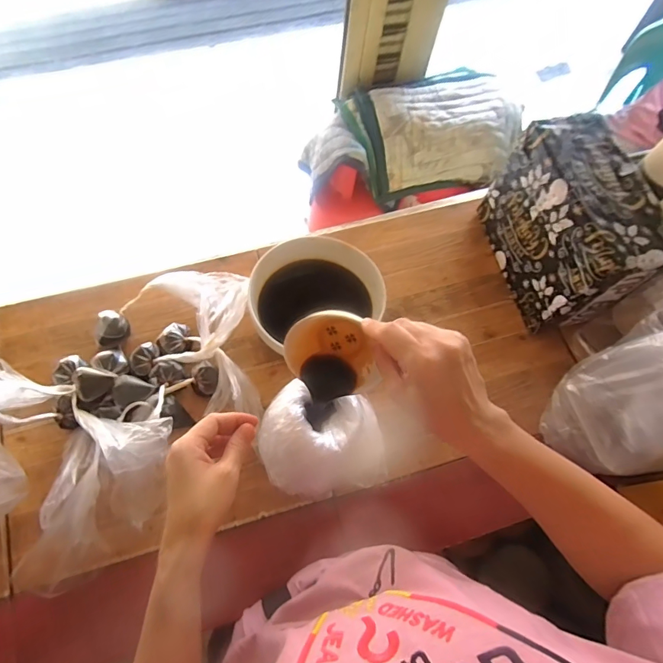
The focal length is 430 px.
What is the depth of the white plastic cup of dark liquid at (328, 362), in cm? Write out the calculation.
Opposite edges: (327, 310), (326, 404)
True size ≈ 10.0 cm
Size in the image = sqrt((327 - 326)^2 + (404 - 310)^2) = 94 px
Depth = focal length * true size / size in the image = 430 * 10.0 / 94 = 45.7 cm
